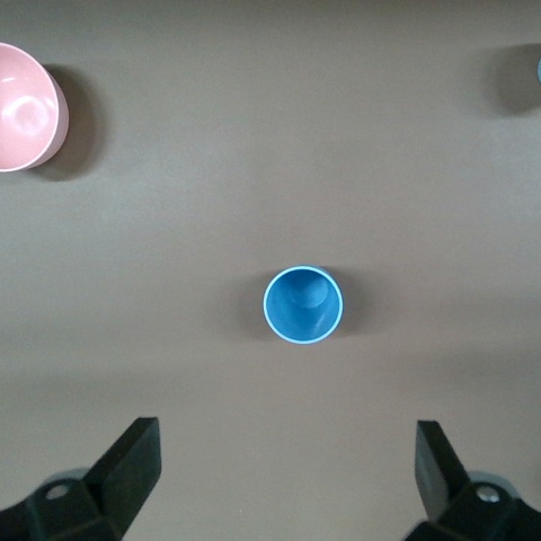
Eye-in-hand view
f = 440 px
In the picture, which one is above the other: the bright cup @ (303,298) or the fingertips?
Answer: The bright cup @ (303,298)
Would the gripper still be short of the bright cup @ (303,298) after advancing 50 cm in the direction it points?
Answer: Nope
